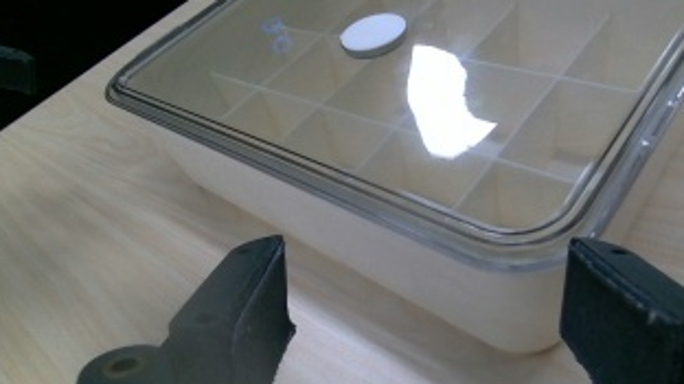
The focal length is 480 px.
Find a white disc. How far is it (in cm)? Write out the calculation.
Pixel: (371, 36)
Edge pixels: (342, 46), (407, 25)
Size in pixels = √((407 − 342)² + (46 − 25)²) = 68 px
Real size ≈ 3.5 cm
Depth = focal length × real size ÷ size in pixels = 480 × 3.5 ÷ 68 = 24.7 cm
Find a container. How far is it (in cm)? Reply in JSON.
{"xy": [439, 152], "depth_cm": 23.1}
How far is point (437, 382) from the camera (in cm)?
20.6
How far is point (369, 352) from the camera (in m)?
0.224
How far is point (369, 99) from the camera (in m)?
0.298
